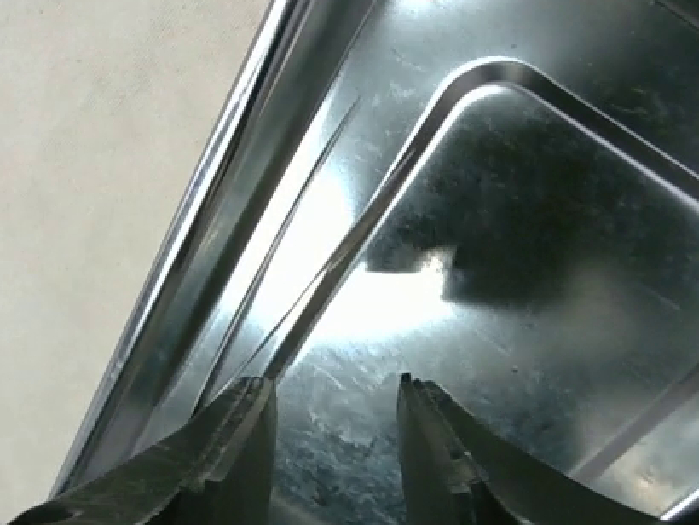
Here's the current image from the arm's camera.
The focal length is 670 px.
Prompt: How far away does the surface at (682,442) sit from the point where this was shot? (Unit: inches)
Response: It's about 6.8 inches away.

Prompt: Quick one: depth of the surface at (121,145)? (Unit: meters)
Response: Maybe 0.181 meters.

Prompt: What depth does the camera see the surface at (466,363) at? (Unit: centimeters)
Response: 18.0 centimeters from the camera.

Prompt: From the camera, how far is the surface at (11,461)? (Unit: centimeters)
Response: I'd estimate 24.5 centimeters.

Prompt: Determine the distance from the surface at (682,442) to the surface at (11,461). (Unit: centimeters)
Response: Somewhere around 22.8 centimeters.

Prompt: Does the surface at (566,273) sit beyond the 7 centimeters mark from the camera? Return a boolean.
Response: True

